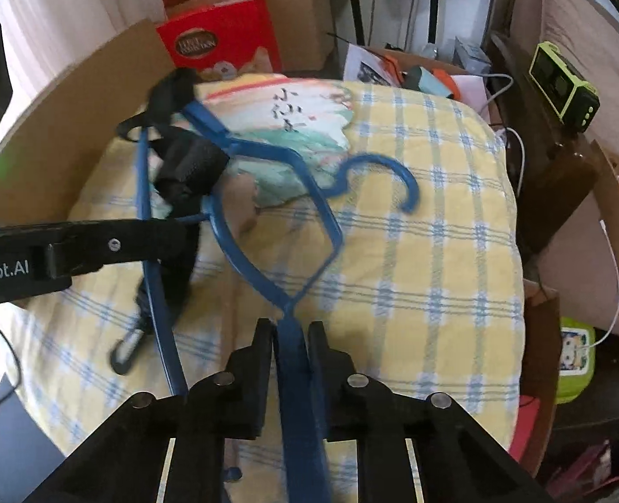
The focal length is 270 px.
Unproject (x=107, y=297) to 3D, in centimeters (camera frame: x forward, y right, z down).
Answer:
(15.4, -14.4, 3.3)

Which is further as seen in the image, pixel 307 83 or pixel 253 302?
pixel 307 83

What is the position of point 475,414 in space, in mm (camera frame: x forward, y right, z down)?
(104, 89, 84)

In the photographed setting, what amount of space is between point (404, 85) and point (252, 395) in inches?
24.38

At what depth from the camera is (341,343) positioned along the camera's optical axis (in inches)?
5.19

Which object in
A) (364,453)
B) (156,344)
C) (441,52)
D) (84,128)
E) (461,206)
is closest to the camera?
(364,453)

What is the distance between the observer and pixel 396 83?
1.707 ft

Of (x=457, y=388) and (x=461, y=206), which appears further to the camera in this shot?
(x=461, y=206)

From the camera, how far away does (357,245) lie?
0.511ft

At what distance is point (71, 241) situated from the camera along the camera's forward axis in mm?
65

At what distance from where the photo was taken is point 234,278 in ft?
0.500

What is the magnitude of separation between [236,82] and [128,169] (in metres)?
0.153

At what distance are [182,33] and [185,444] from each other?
69.6cm

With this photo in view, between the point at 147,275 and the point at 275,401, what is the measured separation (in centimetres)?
8.8

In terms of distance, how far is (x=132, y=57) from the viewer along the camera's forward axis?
22.7 cm

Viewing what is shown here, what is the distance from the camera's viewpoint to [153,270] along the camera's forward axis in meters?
0.115

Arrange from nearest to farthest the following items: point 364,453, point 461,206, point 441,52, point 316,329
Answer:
point 364,453 < point 316,329 < point 461,206 < point 441,52

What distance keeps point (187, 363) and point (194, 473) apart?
102mm

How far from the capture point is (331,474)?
10.0 cm

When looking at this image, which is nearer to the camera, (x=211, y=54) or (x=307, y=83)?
(x=307, y=83)

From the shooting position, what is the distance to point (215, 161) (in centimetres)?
12.5

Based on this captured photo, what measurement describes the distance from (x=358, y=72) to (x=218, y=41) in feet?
1.036

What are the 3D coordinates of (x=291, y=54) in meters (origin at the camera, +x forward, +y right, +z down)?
(0.550, -0.034, -0.490)
